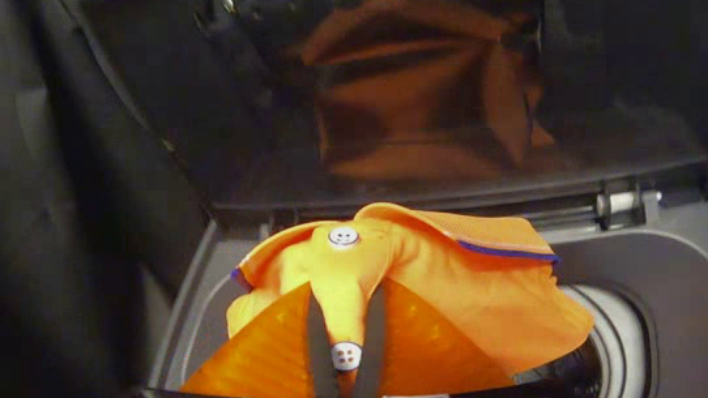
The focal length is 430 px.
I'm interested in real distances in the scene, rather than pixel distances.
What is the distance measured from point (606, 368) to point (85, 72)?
82.4cm

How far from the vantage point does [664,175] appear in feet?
0.681

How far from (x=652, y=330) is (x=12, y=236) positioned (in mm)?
796

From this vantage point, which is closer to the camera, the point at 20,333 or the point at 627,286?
the point at 627,286

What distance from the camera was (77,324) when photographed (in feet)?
1.989

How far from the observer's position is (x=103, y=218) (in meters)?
0.682

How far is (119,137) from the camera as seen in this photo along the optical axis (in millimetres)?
694

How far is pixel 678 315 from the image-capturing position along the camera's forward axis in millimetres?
186

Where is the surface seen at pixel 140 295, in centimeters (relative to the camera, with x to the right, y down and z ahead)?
(-40.7, 23.6, 74.9)

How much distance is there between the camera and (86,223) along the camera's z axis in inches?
25.12

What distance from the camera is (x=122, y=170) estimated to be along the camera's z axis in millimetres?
713

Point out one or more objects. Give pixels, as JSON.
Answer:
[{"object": "orange shirt", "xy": [465, 279]}, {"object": "washing machine", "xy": [681, 332]}]

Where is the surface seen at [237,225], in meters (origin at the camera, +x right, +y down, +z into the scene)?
(-0.087, 0.025, 0.314)

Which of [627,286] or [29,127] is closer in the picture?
[627,286]

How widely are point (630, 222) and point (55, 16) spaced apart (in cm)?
82.3

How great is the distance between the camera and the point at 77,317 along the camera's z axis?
1.993 ft

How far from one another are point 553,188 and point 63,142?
27.88 inches

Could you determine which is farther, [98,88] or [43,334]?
[98,88]
